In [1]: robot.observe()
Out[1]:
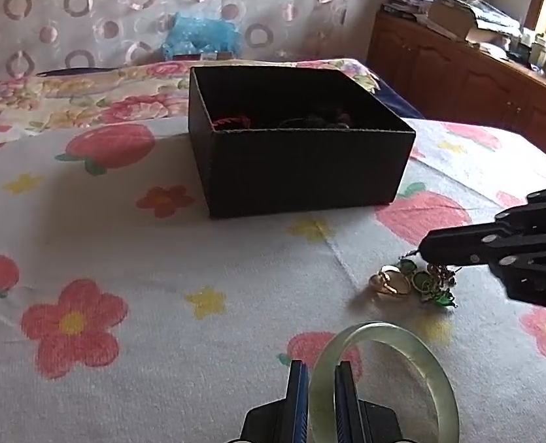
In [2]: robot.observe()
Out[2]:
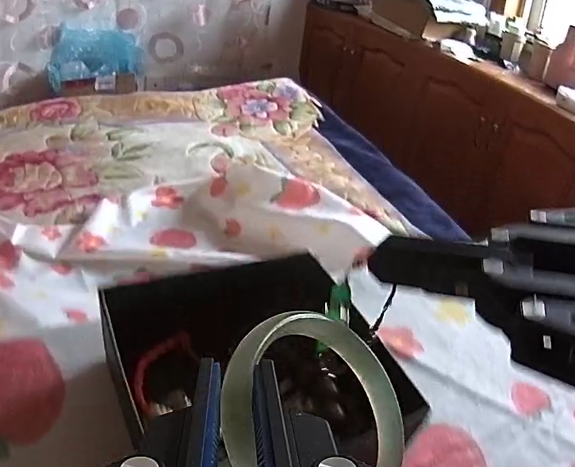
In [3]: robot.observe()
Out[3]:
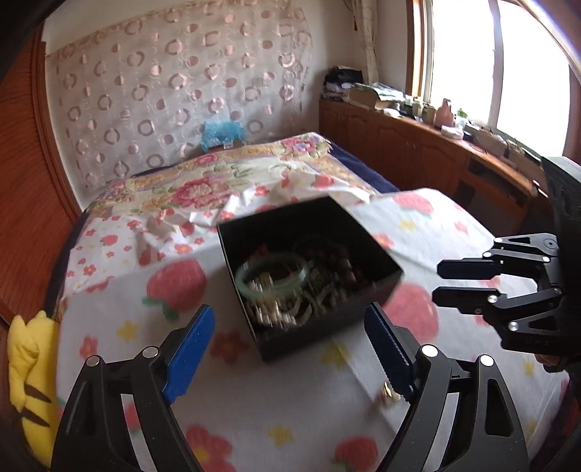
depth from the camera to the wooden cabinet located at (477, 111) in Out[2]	146.2 centimeters
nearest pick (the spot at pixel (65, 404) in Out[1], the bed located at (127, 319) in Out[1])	the spot at pixel (65, 404) in Out[1]
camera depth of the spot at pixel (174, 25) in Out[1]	184.8 centimeters
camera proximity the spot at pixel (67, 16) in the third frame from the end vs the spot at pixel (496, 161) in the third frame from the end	the spot at pixel (496, 161) in the third frame from the end
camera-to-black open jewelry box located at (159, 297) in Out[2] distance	25.6 centimeters
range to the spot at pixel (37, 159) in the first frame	28.1 centimeters
